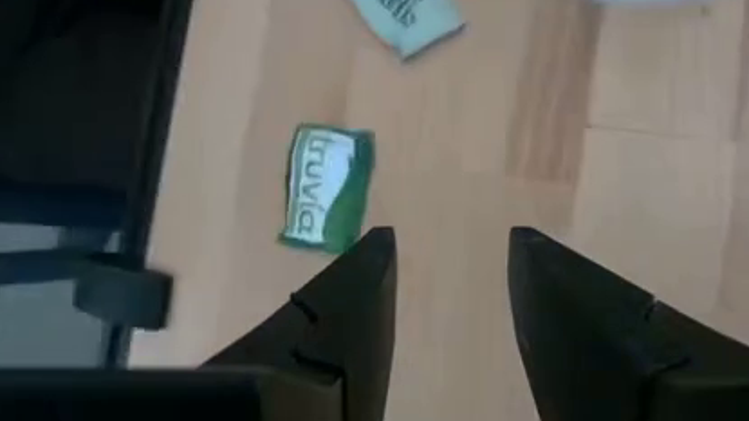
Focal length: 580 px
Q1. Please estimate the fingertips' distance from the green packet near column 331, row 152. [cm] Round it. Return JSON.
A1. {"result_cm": 13}

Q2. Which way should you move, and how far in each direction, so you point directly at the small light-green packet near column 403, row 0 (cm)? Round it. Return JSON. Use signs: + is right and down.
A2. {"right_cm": -1, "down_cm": -3}

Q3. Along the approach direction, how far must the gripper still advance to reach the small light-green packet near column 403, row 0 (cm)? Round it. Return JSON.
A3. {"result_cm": 14}

